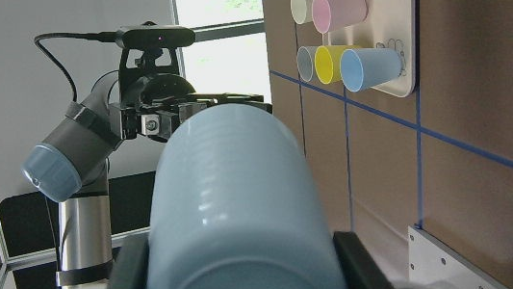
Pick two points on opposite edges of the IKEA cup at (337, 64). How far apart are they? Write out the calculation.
Actual span: about 6.8 cm
Opposite edges: (337, 45), (337, 80)
Span in pixels = 80 - 45 = 35 px
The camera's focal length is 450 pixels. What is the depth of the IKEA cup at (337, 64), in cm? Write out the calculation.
Depth = focal length * actual span / span in pixels = 450 * 6.8 / 35 = 87.4 cm
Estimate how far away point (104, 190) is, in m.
0.644
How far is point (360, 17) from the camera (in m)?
0.850
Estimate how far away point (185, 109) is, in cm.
41.5
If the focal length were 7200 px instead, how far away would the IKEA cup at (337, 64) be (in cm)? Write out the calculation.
Depth = focal length * actual span / span in pixels = 7200 * 6.8 / 35 = 1398.9 cm
